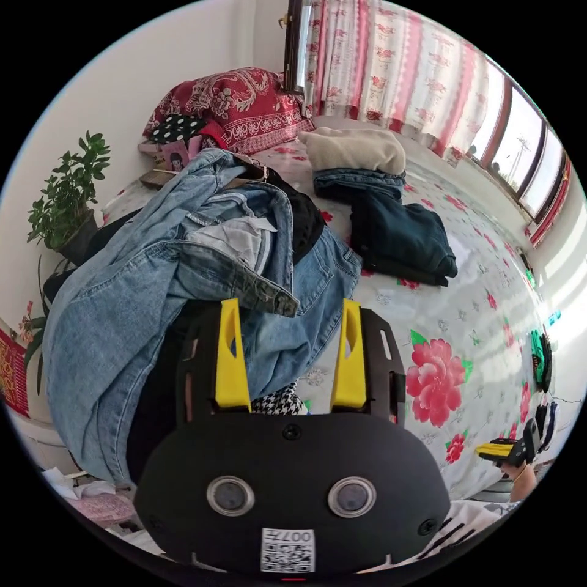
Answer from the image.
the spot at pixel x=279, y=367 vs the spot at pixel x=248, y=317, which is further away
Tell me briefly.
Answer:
That's the spot at pixel x=279, y=367.
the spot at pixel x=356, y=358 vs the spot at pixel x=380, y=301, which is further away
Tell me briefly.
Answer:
That's the spot at pixel x=380, y=301.
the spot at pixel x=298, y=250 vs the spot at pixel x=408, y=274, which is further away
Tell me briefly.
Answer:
That's the spot at pixel x=408, y=274.
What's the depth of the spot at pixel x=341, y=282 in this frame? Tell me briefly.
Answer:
34.8 cm or so.
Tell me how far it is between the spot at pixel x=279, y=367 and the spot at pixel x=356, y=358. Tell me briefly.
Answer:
That's roughly 19.5 cm.
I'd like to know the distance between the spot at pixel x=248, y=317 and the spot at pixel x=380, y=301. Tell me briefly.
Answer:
~29.3 cm
